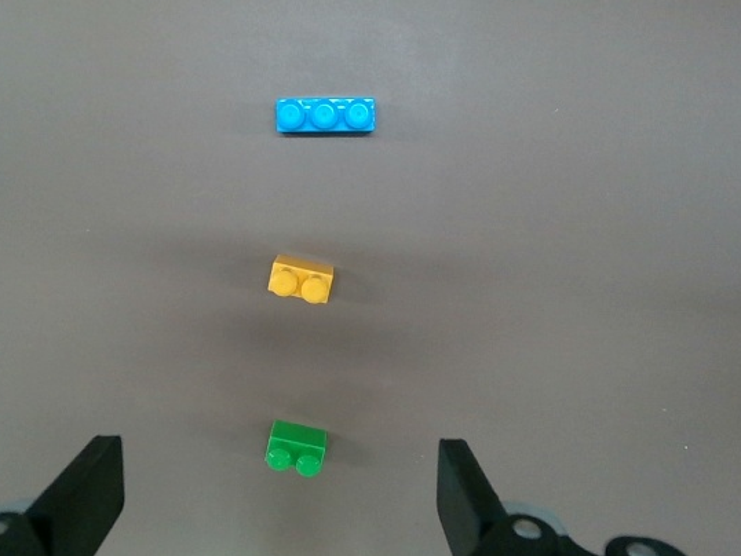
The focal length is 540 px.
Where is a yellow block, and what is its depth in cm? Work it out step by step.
Position in the image: (295, 277)
Opposite edges: (272, 273), (331, 286)
Apparent size = sqrt((331 - 272)^2 + (286 - 273)^2) = 60 px
Actual size ≈ 6.1 cm
Depth = focal length * actual size / apparent size = 540 * 6.1 / 60 = 54.9 cm
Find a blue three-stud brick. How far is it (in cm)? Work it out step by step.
Position in the image: (299, 114)
Opposite edges: (276, 115), (375, 115)
Apparent size = 375 - 276 = 99 px
Actual size ≈ 9.3 cm
Depth = focal length * actual size / apparent size = 540 * 9.3 / 99 = 50.7 cm
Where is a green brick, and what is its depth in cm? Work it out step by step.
Position in the image: (295, 445)
Opposite edges: (269, 443), (324, 455)
Apparent size = sqrt((324 - 269)^2 + (455 - 443)^2) = 56 px
Actual size ≈ 6.2 cm
Depth = focal length * actual size / apparent size = 540 * 6.2 / 56 = 59.8 cm
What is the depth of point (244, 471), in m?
0.63
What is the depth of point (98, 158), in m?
0.56
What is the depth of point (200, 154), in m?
0.56
